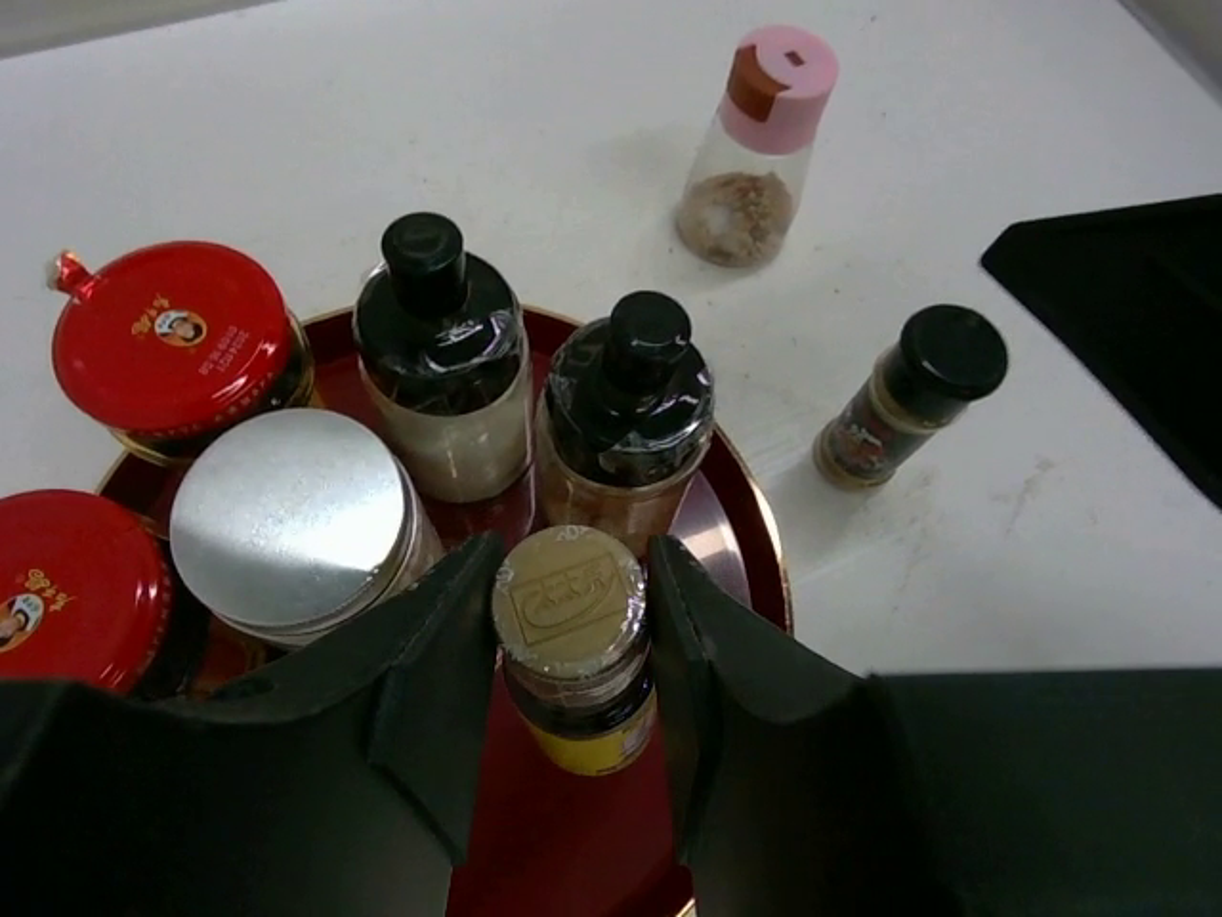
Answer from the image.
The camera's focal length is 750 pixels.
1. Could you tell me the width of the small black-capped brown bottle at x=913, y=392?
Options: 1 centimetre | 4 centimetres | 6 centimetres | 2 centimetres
4 centimetres
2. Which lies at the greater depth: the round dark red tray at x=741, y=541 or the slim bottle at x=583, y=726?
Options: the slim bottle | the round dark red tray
the round dark red tray
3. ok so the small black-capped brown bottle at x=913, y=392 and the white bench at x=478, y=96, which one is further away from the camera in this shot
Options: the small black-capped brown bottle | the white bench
the white bench
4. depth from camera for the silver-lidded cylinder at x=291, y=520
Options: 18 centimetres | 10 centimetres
18 centimetres
